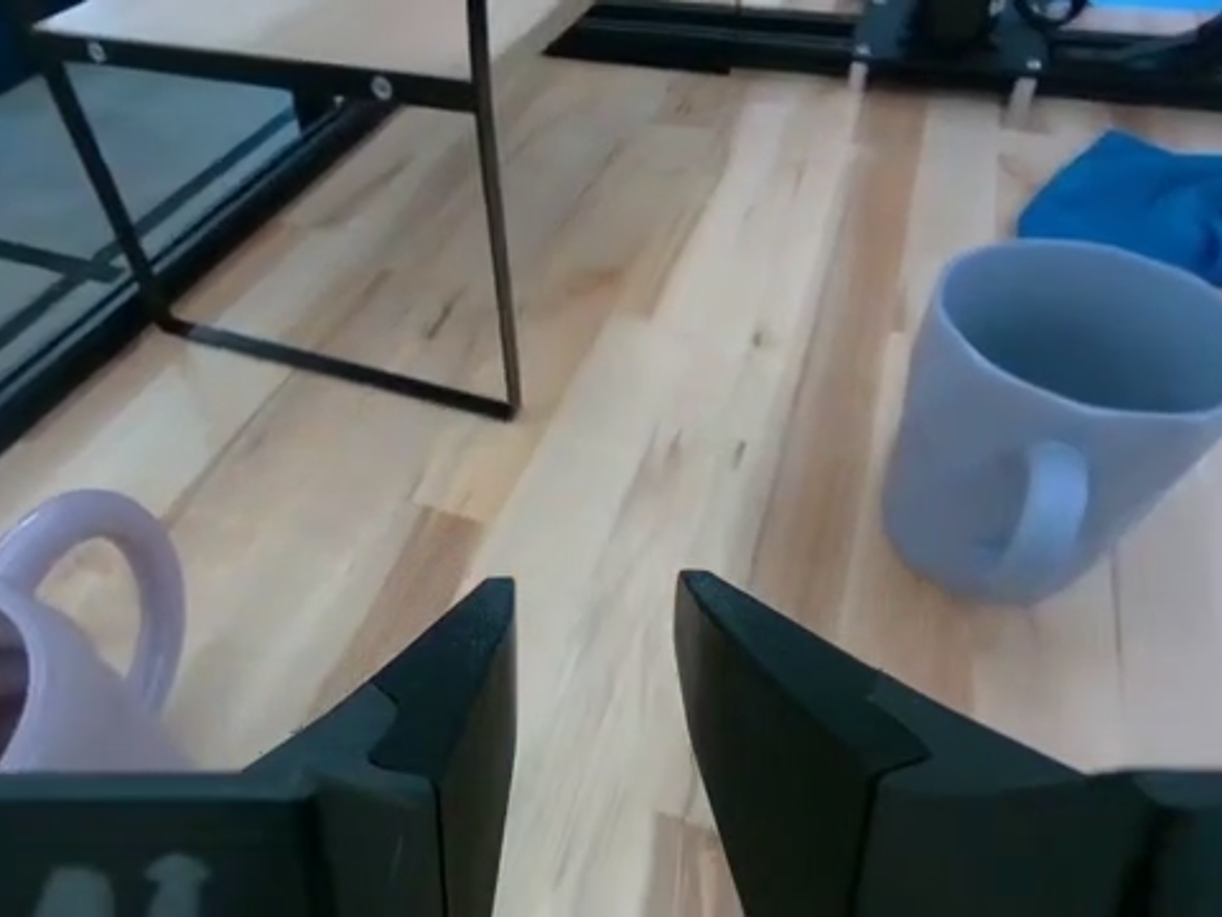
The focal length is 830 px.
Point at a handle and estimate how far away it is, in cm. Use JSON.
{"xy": [1034, 559], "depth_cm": 22.2}
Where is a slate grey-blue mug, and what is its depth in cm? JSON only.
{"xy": [1093, 365], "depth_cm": 28.0}
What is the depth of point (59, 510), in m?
0.216
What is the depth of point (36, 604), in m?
0.186
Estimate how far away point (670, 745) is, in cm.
26.1
